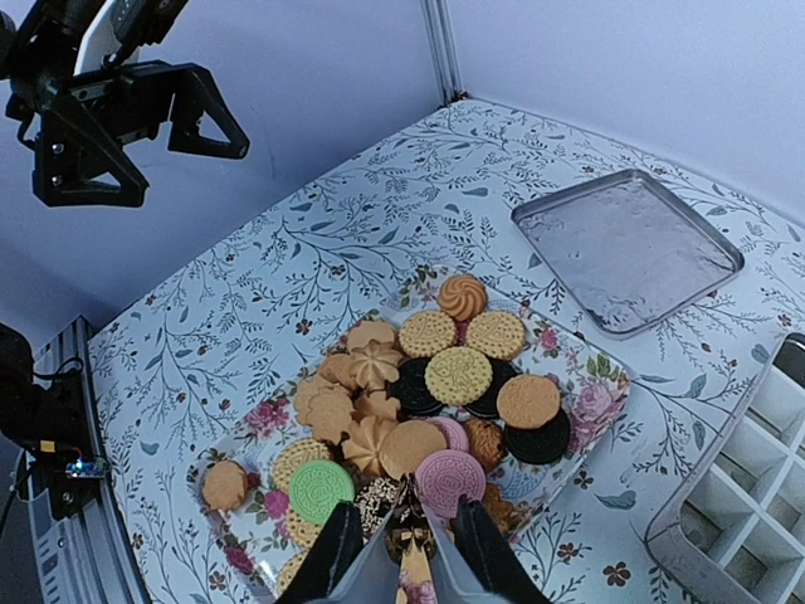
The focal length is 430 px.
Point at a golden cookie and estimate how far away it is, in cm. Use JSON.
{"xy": [459, 371], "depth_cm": 30.1}
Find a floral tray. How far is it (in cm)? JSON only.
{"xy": [253, 535], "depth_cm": 26.6}
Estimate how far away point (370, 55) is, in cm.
60.9
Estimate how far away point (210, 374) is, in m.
0.38
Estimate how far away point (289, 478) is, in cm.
26.9
